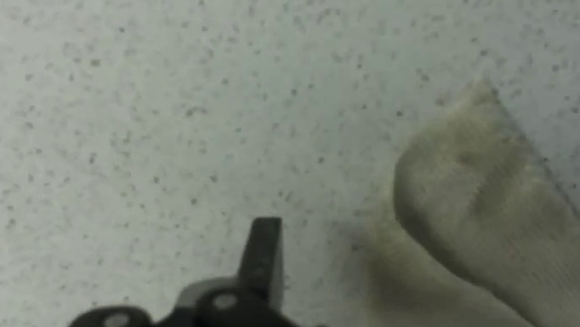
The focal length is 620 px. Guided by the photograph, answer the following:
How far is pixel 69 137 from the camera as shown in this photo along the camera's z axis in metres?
0.200

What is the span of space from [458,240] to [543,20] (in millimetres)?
69

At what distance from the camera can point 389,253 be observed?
7.82 inches

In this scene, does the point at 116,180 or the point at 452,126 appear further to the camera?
the point at 116,180

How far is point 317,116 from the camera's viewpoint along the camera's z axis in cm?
18.9

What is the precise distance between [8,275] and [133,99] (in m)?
0.079

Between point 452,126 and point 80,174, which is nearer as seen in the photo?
point 452,126

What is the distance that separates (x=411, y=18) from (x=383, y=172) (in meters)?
0.047

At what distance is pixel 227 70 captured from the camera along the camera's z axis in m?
0.188

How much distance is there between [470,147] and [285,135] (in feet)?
0.184

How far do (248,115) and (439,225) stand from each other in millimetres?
67

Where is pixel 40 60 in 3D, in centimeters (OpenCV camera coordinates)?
(-7.5, -3.1, 19.3)

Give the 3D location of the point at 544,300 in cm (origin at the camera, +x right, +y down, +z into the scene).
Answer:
(7.9, 4.2, 18.9)

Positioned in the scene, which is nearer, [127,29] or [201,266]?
[127,29]

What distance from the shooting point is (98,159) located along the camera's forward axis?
0.661ft

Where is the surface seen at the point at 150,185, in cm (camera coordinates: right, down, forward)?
(-4.4, 0.7, 20.2)

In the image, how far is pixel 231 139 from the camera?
0.637 feet

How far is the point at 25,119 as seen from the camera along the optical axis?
0.656 ft

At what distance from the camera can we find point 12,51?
0.193 metres

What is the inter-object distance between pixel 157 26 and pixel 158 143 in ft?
0.118

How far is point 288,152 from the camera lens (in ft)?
0.634
